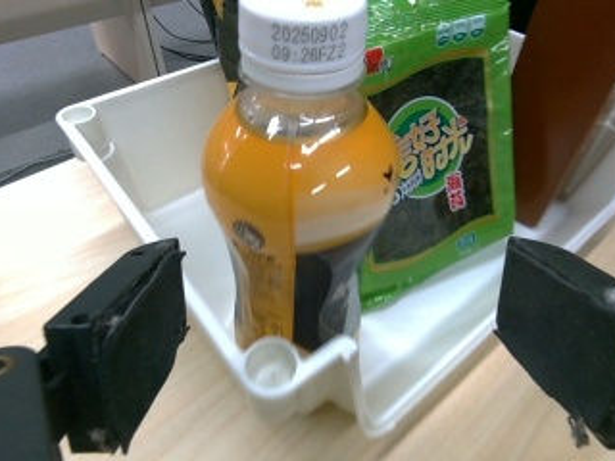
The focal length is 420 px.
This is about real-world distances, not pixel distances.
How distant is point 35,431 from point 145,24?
1576mm

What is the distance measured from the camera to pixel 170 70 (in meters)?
1.70

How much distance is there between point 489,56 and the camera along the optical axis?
20.6 cm

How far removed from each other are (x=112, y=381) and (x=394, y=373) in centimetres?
16.4

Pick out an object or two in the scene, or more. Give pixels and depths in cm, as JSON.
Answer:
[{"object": "white tray", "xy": [122, 145], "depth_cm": 24.2}, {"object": "orange drink bottle", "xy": [302, 193], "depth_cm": 11.5}]

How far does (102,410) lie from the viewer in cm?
6.6

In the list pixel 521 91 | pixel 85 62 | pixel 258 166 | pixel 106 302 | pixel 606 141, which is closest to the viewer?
pixel 106 302

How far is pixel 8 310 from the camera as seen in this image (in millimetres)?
227

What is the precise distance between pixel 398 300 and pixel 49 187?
0.25 metres

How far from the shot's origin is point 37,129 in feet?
4.67

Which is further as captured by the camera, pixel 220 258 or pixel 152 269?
pixel 220 258

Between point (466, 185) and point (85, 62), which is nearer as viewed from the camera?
point (466, 185)

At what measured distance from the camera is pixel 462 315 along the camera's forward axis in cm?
22.7

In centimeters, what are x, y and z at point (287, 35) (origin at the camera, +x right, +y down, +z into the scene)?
(-0.5, -4.7, 10.1)

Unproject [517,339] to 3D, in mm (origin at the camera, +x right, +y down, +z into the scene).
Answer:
(45, 23, 89)

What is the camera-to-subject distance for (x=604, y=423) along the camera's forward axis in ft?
0.22

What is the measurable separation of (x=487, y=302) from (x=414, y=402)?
0.09 metres

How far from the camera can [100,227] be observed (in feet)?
0.89
